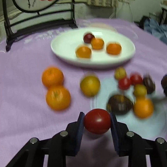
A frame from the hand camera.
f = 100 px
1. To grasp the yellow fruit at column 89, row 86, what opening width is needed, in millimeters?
37 millimeters
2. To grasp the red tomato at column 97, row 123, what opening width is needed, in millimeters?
29 millimeters
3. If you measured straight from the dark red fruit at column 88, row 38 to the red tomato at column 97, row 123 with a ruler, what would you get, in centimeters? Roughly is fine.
28 centimeters
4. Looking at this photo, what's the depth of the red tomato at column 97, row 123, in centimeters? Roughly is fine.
10 centimeters
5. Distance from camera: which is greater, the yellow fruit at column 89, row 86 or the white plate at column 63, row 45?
the white plate
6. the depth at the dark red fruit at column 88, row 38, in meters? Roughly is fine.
0.30 meters
